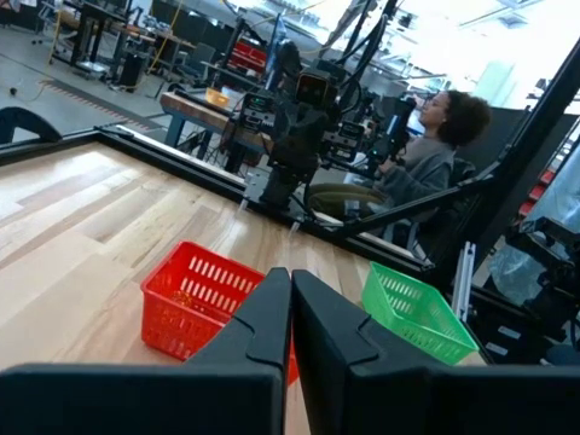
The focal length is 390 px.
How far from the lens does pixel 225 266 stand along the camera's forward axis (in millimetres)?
404

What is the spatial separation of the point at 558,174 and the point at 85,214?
3.087m

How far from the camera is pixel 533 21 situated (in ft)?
13.892

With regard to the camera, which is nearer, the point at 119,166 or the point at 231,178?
the point at 119,166

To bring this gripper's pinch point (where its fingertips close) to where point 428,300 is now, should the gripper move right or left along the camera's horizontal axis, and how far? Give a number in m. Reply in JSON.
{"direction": "right", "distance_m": 0.204}

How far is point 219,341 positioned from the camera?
0.065 m

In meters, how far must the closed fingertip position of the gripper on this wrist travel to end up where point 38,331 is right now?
0.272

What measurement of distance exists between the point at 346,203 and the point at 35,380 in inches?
86.62

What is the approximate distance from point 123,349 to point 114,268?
11.7 centimetres

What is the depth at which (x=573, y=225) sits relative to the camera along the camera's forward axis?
2.470 meters

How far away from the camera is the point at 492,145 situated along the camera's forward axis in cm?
383.6

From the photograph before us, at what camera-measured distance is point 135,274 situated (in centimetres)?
40.8

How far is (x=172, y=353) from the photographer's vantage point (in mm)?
323

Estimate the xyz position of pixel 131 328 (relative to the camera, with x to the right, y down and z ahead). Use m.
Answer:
(-0.141, 0.098, 0.335)

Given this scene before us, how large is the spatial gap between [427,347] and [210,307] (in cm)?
26.4

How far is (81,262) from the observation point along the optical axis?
15.11 inches

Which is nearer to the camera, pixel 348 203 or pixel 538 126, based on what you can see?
pixel 538 126

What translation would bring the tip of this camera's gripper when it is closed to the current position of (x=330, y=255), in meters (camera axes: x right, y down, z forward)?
(0.071, 0.050, 0.613)

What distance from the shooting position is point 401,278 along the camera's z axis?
604 mm

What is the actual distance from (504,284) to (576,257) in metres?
2.190

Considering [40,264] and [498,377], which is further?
[40,264]

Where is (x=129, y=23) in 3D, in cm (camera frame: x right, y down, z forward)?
(-211.2, -255.7, 498.7)

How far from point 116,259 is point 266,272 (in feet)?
0.682

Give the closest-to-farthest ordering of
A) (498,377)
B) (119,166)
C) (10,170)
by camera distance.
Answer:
(498,377) → (10,170) → (119,166)

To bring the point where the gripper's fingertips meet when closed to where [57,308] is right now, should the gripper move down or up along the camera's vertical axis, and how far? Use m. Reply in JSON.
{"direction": "down", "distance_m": 0.057}

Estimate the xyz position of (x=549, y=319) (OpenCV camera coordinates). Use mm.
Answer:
(521, 206, 825)

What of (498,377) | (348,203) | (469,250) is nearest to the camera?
(498,377)
